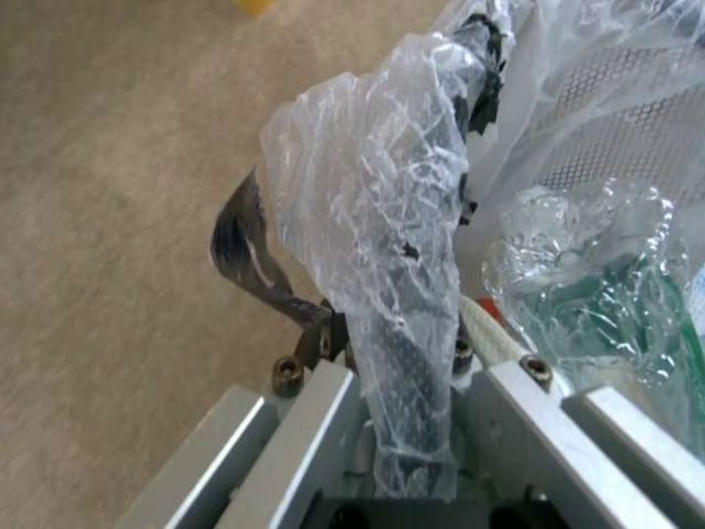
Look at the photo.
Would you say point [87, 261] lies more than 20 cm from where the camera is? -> Yes
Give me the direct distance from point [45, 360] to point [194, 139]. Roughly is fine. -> 27 cm
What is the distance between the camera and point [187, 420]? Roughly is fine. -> 39 cm
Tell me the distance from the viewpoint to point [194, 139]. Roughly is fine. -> 51 cm
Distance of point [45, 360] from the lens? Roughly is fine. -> 39 cm
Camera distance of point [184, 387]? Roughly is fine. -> 40 cm
